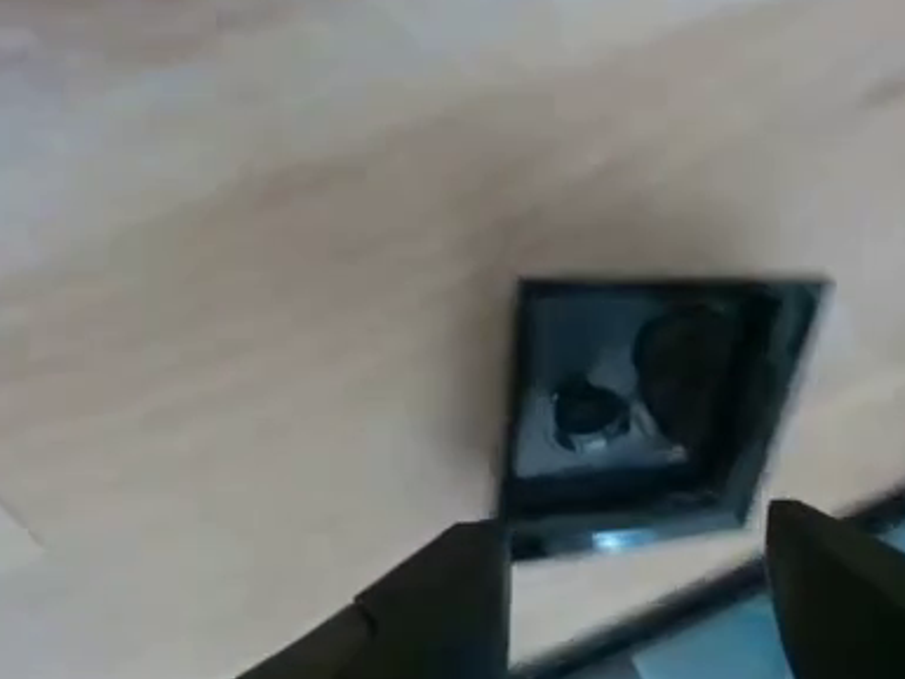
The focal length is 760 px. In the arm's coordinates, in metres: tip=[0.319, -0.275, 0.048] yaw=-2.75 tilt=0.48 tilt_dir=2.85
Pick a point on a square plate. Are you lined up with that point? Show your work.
Square plate: at (661, 407)
Spot straight below the gripper: (530, 372)
Error right in the image: about 0.026 m
Error up in the image: about -0.013 m
Image right, in the arm's axes = (cos(yaw), sin(yaw)) = (cos(-2.75), sin(-2.75)) = (-0.924, -0.382)
Image up, in the arm's axes = (-sin(yaw), cos(yaw)) = (0.382, -0.924)
Move = error right * image right + error up * image up = 0.026 * (-0.924, -0.382) + (-0.013) * (0.382, -0.924) = (-0.029, 0.002) m
Target = tip + move = (0.319, -0.275) + (-0.029, 0.002) = (0.290, -0.273) m
Distance to move = sqrt((-0.029)^2 + 0.002^2) = 0.029 m
Lined up (within 0.02 m)? 0.029 >= 0.02, so no
